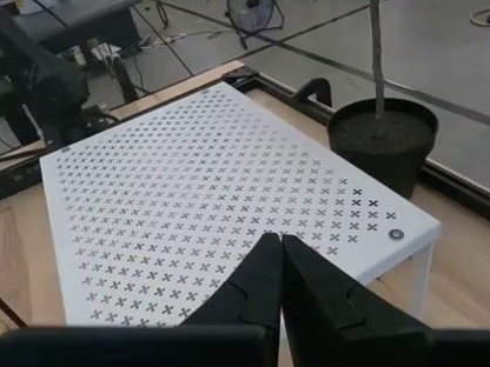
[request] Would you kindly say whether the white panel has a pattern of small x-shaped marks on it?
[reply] Yes, it does
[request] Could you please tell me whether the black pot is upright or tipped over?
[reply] Upright
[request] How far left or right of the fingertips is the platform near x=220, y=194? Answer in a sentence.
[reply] The lateral shift required before the jaws line up with the platform near x=220, y=194 is 1.2 inches to the left.
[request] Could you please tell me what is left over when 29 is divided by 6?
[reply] Dividing 29 by 6 leaves a remainder of 5.
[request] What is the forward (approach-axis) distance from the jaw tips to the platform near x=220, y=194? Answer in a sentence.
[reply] In the gripper's forward direction, the gap from the tips to the platform near x=220, y=194 measures 7.3 inches.
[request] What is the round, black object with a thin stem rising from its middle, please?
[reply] A plant pot
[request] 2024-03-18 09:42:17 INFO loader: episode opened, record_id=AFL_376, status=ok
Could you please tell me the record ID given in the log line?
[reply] AFL_376
